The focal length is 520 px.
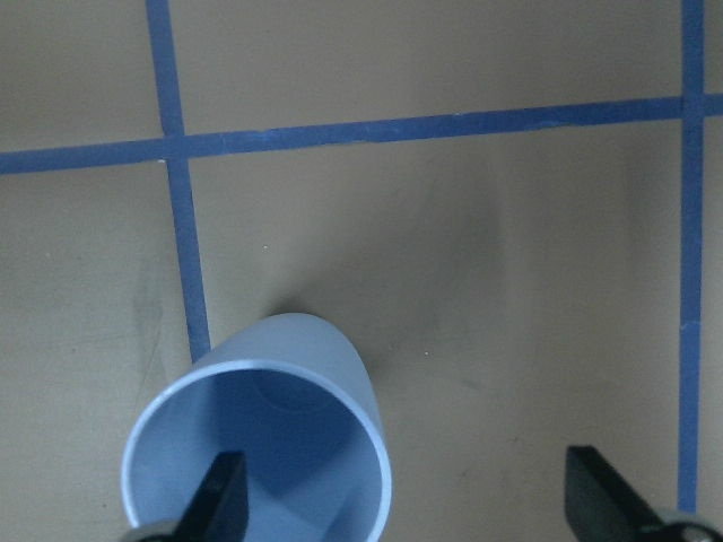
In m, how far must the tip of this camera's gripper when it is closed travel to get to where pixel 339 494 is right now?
0.049

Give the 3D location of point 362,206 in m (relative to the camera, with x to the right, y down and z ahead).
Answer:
(0.000, -0.031, 0.241)

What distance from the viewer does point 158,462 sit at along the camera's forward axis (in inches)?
6.77

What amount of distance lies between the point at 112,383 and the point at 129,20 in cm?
16.7

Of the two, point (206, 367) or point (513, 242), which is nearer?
point (206, 367)

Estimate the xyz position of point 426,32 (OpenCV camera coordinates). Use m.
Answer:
(0.028, -0.105, 0.228)

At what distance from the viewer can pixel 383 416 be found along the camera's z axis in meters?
0.260

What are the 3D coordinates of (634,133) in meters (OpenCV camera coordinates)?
(0.123, -0.063, 0.236)

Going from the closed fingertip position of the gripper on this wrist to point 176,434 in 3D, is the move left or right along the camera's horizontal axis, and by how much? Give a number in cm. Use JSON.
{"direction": "left", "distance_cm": 7.9}

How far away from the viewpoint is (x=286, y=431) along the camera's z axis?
0.806 ft

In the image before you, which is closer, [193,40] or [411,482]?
[193,40]

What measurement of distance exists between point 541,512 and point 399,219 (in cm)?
16.8

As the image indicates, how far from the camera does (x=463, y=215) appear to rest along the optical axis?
242 mm

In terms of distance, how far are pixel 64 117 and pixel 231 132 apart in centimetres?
7.4

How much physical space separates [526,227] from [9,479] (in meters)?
0.286

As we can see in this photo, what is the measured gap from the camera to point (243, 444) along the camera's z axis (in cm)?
23.0

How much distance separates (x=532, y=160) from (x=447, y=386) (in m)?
0.114

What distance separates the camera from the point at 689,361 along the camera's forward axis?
256 millimetres

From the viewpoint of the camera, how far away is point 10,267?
0.804 feet

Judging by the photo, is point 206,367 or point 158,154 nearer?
point 206,367

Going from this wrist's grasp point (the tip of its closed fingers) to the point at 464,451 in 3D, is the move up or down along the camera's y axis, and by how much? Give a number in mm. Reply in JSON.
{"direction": "down", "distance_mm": 32}

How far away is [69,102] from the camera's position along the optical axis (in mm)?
232

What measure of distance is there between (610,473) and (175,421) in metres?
0.140

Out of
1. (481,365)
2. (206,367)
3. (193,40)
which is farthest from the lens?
(481,365)

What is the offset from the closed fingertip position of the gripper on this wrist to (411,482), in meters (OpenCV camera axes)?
(0.013, 0.049, 0.106)

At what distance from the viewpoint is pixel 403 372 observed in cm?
25.6

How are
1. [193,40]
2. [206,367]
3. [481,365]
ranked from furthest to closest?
[481,365]
[193,40]
[206,367]
